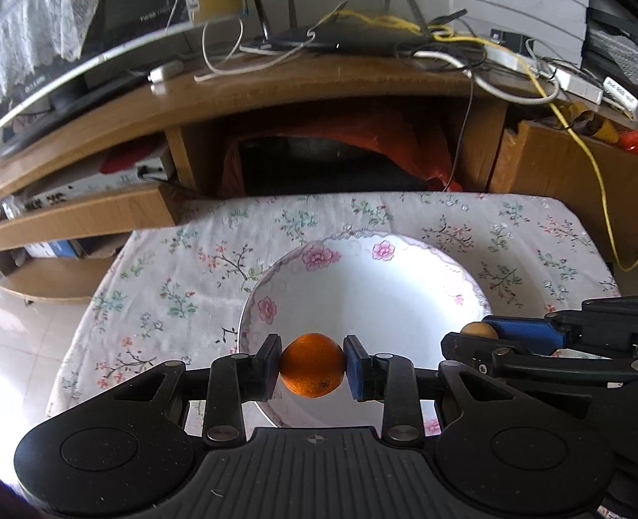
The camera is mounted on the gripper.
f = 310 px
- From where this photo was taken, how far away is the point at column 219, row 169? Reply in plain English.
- It's about 38 centimeters away.
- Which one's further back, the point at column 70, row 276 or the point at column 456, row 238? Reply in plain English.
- It would be the point at column 70, row 276.
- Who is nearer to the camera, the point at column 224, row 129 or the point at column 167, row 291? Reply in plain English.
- The point at column 167, row 291 is in front.
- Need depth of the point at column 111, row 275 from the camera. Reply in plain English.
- Maybe 27 centimeters.
